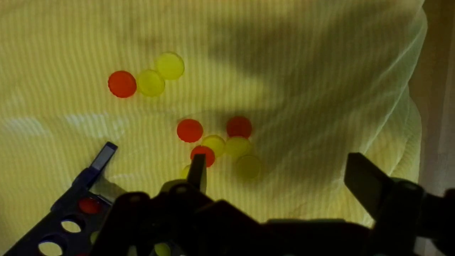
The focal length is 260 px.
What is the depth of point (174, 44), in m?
0.29
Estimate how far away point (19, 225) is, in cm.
38.3
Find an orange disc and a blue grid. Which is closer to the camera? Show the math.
Orange disc: at (122, 84), depth ≈ 30.9 cm
Blue grid: at (35, 231), depth ≈ 24.7 cm
Compare the depths: 24.7 < 30.9
Answer: blue grid
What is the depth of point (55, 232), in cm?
25.8
